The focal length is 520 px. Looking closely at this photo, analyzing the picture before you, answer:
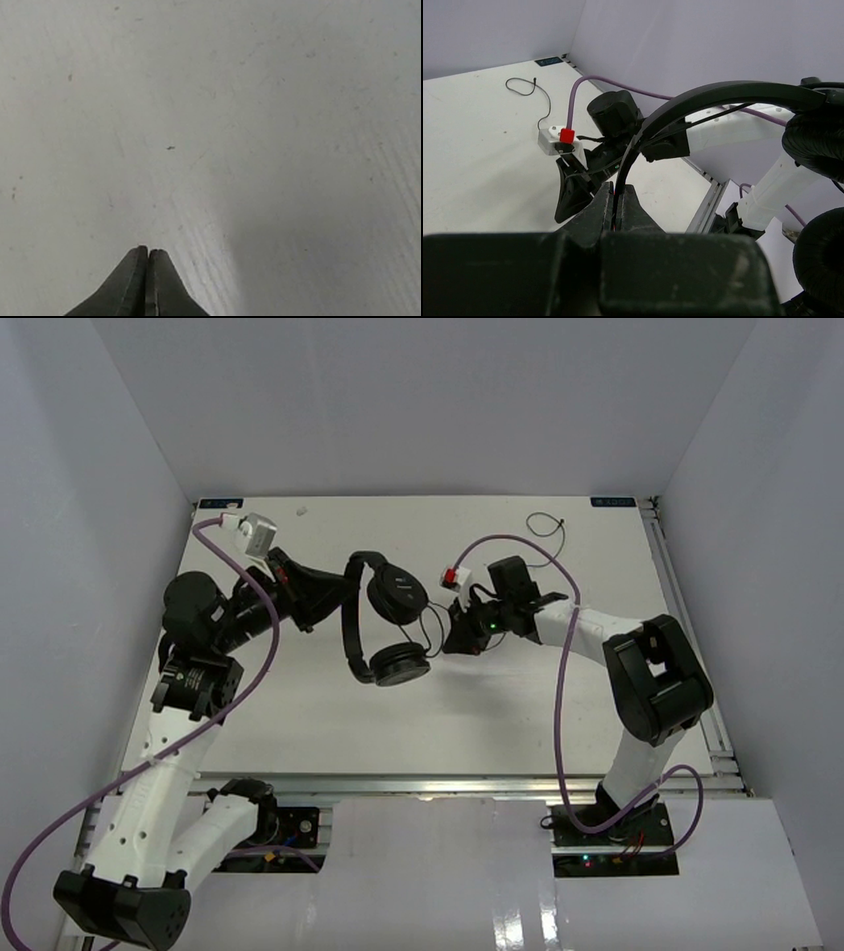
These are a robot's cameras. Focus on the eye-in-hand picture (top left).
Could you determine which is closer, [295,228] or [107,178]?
[295,228]

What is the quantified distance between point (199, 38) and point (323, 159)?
6.7 cm

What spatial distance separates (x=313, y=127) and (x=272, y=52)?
0.106ft

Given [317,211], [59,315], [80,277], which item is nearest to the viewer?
[59,315]

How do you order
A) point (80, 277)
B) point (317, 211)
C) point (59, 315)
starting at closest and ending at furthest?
point (59, 315) → point (317, 211) → point (80, 277)

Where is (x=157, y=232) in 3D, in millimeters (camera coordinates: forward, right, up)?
(204, -21, -30)

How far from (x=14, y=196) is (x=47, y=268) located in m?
0.035

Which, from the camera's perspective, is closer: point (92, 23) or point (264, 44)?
point (264, 44)

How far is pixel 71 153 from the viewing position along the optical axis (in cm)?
21.8

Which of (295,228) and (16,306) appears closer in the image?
(295,228)

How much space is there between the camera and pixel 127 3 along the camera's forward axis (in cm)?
21.8

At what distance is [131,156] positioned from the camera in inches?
8.28

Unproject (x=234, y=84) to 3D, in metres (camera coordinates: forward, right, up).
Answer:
(0.203, 0.009, 0.027)

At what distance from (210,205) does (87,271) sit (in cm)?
5.9

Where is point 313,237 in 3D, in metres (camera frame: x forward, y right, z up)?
(0.188, 0.037, -0.029)

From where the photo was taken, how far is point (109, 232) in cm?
20.9

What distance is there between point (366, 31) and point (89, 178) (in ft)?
0.391

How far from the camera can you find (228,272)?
195 mm

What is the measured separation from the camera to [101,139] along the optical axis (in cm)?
21.5

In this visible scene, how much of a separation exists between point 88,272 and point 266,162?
0.085 metres

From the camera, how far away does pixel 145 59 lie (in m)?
0.213

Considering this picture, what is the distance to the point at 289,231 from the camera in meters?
0.191

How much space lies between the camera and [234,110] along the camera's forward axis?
20.1cm
